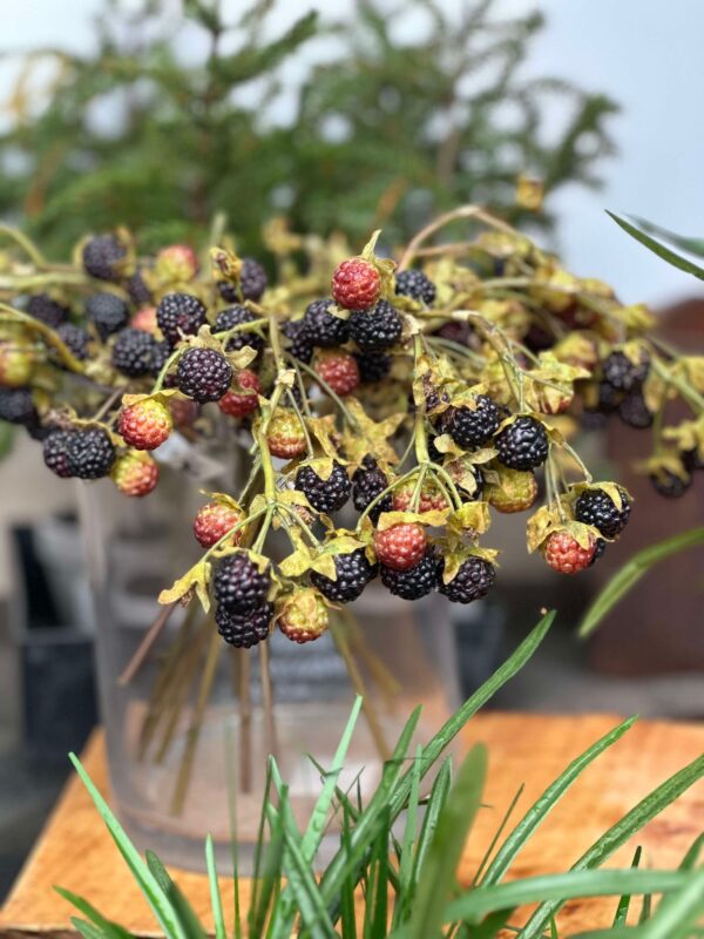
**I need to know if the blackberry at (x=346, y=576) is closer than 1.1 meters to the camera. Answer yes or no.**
yes

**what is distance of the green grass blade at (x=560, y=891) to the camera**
Depth: 0.497 meters.

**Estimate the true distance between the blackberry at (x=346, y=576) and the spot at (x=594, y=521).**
Around 0.092 meters, point to point.

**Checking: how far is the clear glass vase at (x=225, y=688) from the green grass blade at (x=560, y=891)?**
Around 0.323 meters, point to point.

